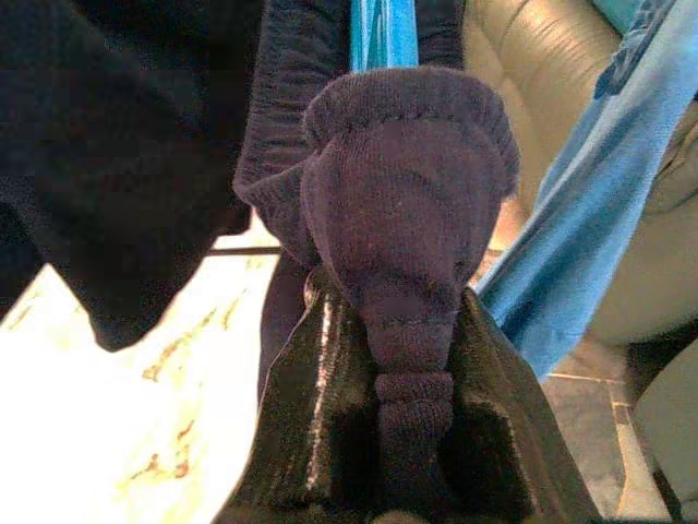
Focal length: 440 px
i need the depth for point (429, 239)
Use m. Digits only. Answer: 0.061
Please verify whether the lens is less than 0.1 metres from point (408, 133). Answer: yes
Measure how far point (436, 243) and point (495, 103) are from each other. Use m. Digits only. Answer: 0.025
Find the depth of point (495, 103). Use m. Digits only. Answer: 0.067
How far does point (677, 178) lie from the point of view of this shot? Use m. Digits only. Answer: 0.693
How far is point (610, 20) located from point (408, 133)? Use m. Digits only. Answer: 1.052
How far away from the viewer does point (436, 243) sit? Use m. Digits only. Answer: 0.061
